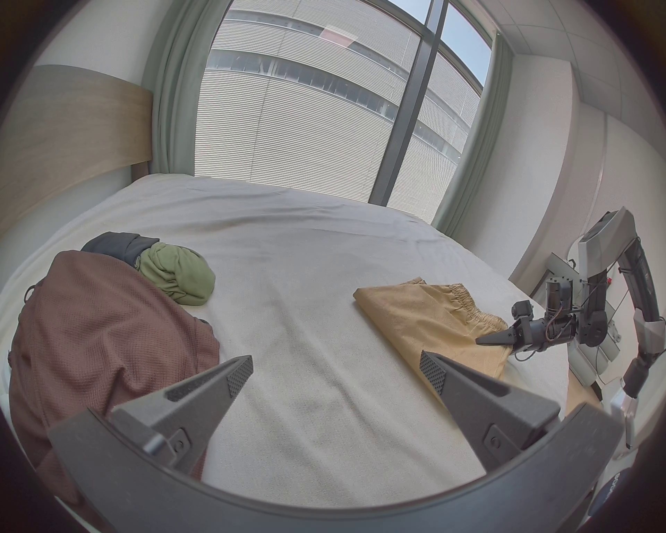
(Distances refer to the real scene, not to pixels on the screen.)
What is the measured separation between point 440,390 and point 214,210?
599 millimetres

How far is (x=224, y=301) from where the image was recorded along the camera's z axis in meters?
0.230

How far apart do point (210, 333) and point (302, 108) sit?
1.294 meters

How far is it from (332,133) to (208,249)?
1184mm

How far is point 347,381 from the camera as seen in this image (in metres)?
0.185

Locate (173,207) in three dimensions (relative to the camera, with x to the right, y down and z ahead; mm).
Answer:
(-463, -175, 403)

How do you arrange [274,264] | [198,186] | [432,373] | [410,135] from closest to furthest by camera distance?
[432,373] < [274,264] < [198,186] < [410,135]

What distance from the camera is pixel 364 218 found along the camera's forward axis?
817 millimetres

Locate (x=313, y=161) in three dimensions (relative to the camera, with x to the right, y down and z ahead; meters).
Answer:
(-0.130, -0.729, 1.134)

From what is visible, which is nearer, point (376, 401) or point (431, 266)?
point (376, 401)

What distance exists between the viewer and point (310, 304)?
27.4 cm

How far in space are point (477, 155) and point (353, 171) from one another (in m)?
1.296

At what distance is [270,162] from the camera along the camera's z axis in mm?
1026

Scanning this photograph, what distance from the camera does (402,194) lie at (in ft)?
4.748

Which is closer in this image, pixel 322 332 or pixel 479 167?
pixel 322 332

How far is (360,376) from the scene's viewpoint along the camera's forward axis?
197 millimetres

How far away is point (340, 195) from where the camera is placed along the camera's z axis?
1367mm

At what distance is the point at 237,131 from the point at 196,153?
0.903 feet

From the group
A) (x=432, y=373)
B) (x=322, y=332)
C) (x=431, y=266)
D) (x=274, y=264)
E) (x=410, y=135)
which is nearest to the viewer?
(x=432, y=373)

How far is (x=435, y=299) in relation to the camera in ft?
1.037

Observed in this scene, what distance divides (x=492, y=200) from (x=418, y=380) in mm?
2135

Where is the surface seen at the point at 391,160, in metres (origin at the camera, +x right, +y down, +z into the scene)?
(0.467, -0.843, 1.255)

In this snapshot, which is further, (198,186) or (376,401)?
(198,186)
